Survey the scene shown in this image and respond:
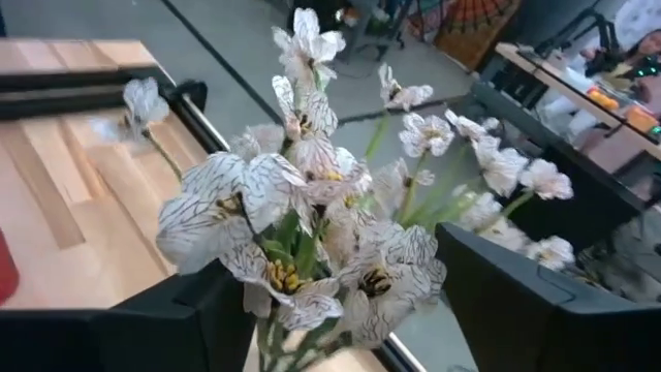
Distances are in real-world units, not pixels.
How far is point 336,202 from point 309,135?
0.084ft

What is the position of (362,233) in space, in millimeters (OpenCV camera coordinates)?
(10, 14, 99)

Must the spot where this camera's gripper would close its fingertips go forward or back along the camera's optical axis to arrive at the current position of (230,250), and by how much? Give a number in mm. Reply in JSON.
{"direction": "back", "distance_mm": 29}

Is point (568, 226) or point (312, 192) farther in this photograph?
point (568, 226)

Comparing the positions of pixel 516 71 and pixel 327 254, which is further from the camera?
pixel 516 71

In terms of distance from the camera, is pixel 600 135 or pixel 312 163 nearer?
pixel 312 163

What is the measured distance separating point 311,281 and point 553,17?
3800mm

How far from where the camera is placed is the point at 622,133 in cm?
207.8

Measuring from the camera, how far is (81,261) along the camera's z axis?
332 mm

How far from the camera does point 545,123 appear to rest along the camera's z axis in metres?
2.532

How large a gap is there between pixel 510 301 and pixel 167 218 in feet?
0.260

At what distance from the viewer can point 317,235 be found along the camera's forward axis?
9.7 cm

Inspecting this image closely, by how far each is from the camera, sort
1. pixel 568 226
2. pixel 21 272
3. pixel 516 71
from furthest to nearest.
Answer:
pixel 516 71
pixel 568 226
pixel 21 272

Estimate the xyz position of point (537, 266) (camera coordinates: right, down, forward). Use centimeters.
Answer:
(4.7, 1.8, 7.5)

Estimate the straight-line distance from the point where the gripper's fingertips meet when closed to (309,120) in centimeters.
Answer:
4.4

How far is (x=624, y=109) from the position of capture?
7.104 ft

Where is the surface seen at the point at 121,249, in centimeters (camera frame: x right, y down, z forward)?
(-22.2, 7.0, 35.6)

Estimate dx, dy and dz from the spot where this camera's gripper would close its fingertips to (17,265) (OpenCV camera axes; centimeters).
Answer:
(-30.0, 5.7, 20.0)

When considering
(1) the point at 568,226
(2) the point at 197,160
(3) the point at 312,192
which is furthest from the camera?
(1) the point at 568,226

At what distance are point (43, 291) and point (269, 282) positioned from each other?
0.333 m

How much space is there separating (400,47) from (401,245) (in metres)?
4.836

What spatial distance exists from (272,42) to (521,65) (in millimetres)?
2040

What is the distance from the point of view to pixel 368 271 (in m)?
0.096

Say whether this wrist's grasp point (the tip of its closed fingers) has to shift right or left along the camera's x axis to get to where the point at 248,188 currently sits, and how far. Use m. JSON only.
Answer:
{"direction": "left", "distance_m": 0.030}

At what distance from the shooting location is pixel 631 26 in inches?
98.38

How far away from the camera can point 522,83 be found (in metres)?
2.586

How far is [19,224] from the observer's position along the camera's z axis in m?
0.333
